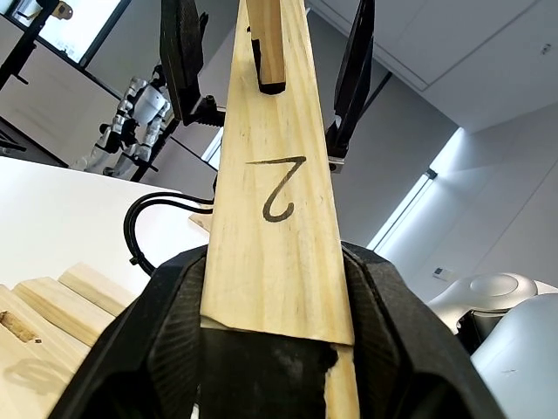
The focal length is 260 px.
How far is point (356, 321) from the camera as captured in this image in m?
0.070

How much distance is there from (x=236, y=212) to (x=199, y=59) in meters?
0.110

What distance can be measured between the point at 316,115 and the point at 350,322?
0.085 m

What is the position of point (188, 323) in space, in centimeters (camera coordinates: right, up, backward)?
(-2.3, -2.4, -6.6)

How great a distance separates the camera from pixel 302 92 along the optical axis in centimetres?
12.2

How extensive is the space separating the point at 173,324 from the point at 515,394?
0.682ft

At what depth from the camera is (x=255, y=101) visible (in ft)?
0.398

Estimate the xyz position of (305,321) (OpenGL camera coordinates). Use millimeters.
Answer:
(7, -25, -71)

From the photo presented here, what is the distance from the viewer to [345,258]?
8.1cm

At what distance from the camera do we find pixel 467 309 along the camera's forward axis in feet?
0.829

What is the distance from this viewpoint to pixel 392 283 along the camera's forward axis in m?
0.067

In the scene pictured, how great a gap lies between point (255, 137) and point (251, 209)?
0.037 meters

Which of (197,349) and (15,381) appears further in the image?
(15,381)

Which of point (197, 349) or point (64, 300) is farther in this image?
point (64, 300)

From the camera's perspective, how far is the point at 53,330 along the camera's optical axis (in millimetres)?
238

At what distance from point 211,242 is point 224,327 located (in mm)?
27

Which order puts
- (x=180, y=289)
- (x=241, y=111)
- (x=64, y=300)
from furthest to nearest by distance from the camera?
(x=64, y=300)
(x=241, y=111)
(x=180, y=289)

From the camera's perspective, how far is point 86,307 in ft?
0.969

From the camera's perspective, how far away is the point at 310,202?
9.2 cm

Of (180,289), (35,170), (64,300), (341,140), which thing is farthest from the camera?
(35,170)

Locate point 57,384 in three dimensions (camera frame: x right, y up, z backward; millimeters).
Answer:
(-169, -119, -200)

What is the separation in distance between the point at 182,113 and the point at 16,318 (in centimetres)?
23.4

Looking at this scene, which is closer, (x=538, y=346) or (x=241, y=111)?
(x=241, y=111)
